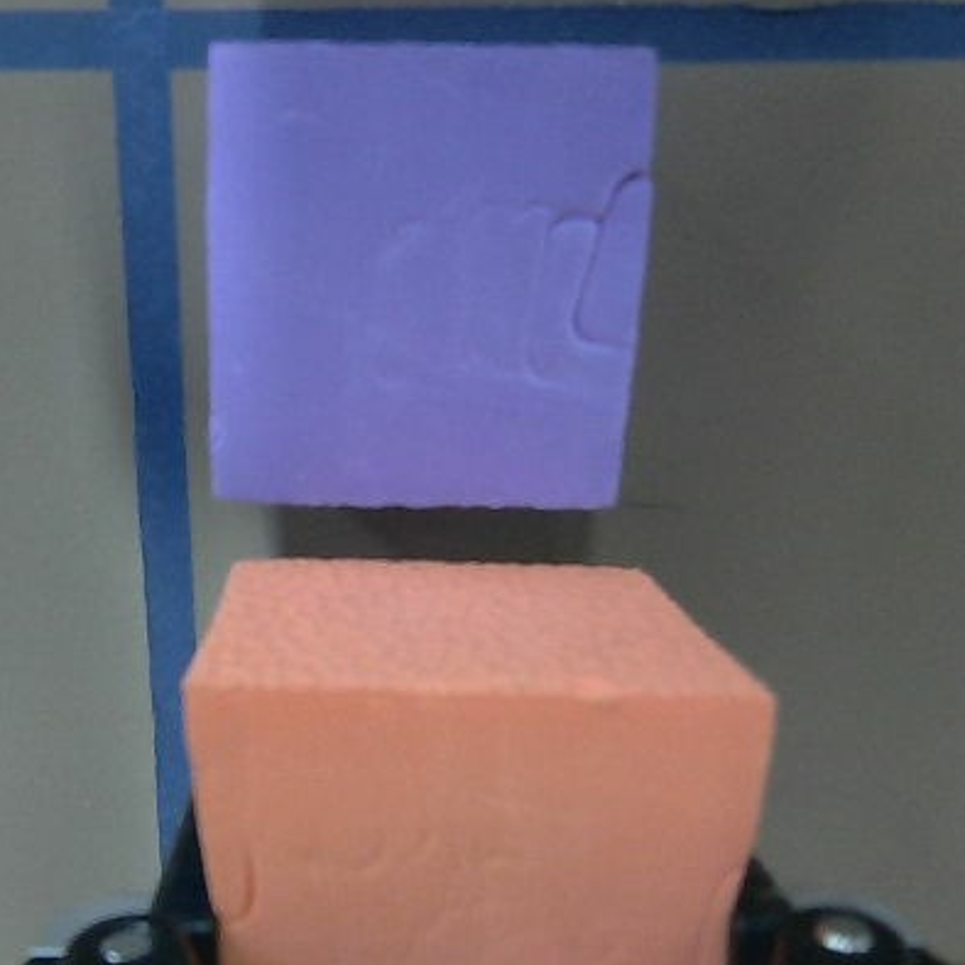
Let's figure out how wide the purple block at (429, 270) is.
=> For the purple block at (429, 270), the width is 5.7 cm.
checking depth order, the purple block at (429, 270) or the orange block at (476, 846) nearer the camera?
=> Comparing the purple block at (429, 270) and the orange block at (476, 846), the smaller distance from the camera belongs to the orange block.
